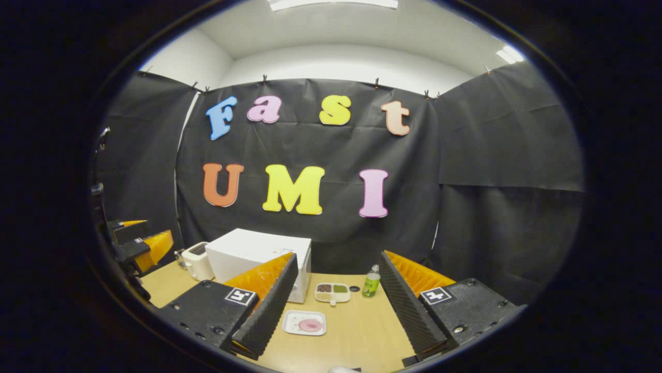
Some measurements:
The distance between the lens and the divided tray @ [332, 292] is 24.2 inches.
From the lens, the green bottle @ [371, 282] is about 22.6 inches away.
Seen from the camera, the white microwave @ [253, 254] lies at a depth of 20.8 inches.
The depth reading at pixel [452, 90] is 26.8 inches.
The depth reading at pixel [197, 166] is 31.1 inches.
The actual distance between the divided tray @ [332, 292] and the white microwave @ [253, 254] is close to 15.8 inches.
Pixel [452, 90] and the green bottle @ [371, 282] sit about 53.3 inches from each other.
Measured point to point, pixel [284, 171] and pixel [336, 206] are 15.3 inches apart.
